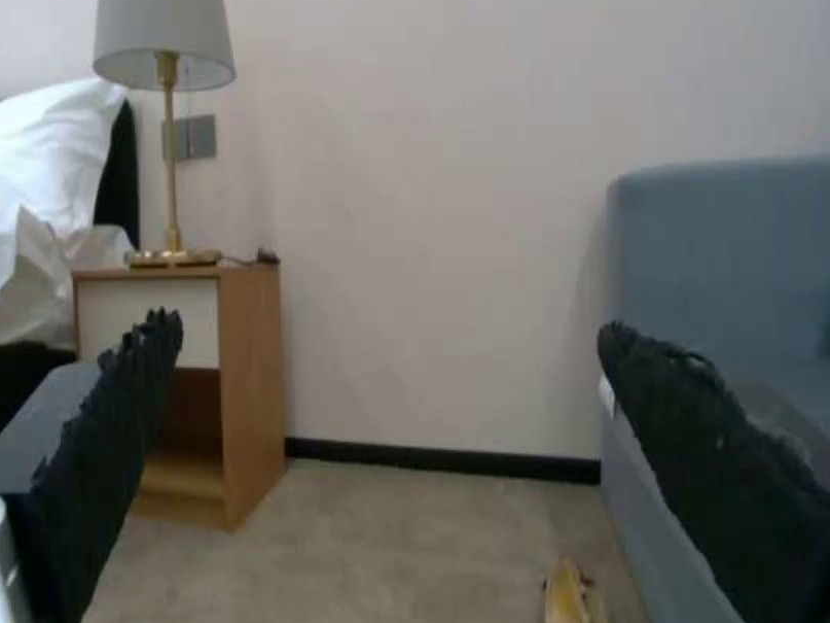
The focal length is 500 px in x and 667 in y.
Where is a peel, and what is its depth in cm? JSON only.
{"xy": [576, 610], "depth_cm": 77.0}
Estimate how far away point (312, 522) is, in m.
1.125
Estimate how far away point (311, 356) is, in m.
1.415
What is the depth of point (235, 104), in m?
1.415
